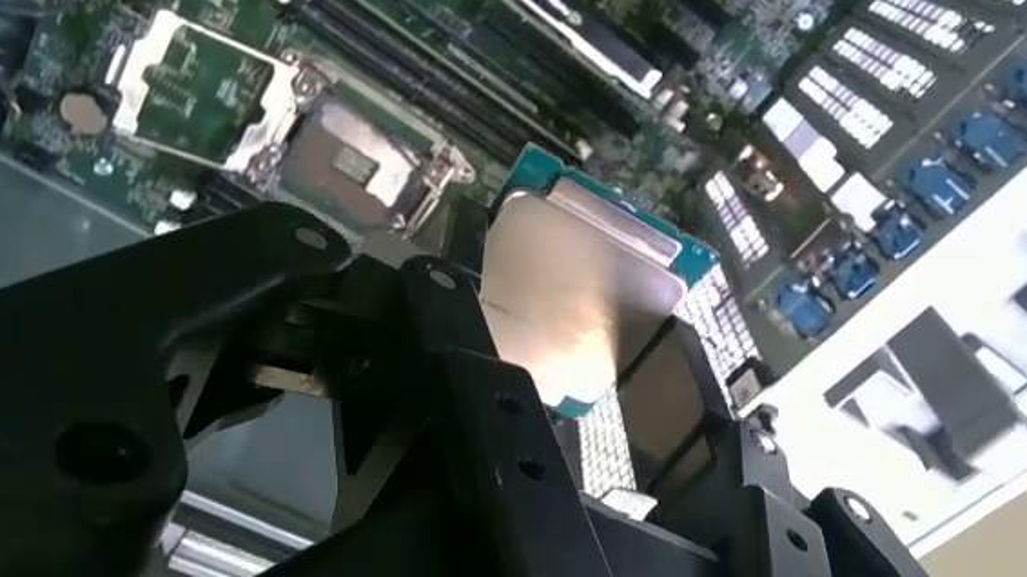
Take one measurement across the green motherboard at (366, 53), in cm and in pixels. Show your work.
Physical size ≈ 34.8 cm
Edge pixels: (29, 53), (795, 53)
Size in pixels = 795 - 29 = 766 px
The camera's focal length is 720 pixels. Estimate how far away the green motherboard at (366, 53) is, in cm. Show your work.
Depth = focal length × physical size / size in pixels = 720 × 34.8 / 766 = 32.7 cm
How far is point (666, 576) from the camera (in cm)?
8.3
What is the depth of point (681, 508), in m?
0.114
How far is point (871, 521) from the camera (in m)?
0.110
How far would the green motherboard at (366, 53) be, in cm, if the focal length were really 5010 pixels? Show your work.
Depth = focal length × physical size / size in pixels = 5010 × 34.8 / 766 = 227.6 cm
